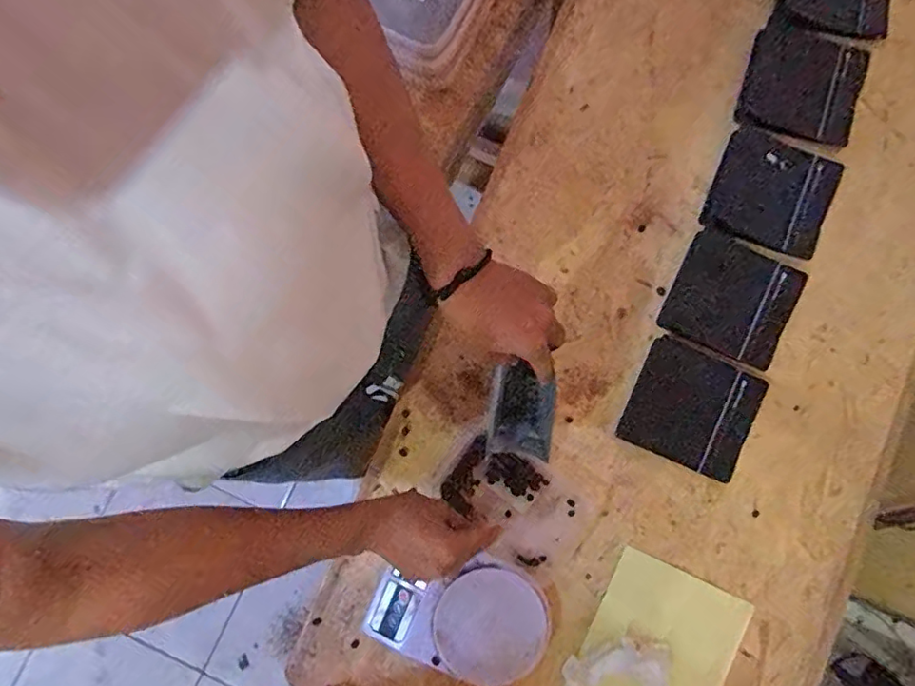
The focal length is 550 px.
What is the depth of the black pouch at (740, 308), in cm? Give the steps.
Opposite edges: (677, 273), (787, 323)
Actual span ≈ 14.9 cm
Span in the image = √((787 - 677)² + (323 - 273)²) = 121 px
Depth = focal length × actual span / span in the image = 550 × 14.9 / 121 = 67.7 cm
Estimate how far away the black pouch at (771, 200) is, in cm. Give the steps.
Opposite edges: (716, 169), (827, 213)
Actual span ≈ 15.0 cm
Span in the image = √((827 - 716)² + (213 - 169)²) = 119 px
Depth = focal length × actual span / span in the image = 550 × 15.0 / 119 = 69.3 cm
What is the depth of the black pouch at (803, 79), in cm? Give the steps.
Opposite edges: (817, 33), (788, 137)
Actual span ≈ 13.9 cm
Span in the image = √((817 - 788)² + (137 - 33)²) = 108 px
Depth = focal length × actual span / span in the image = 550 × 13.9 / 108 = 70.8 cm
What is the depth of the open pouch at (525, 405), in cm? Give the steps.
Opposite edges: (521, 360), (521, 457)
Actual span ≈ 10.3 cm
Span in the image = 457 - 360 = 97 px
Depth = focal length × actual span / span in the image = 550 × 10.3 / 97 = 58.4 cm
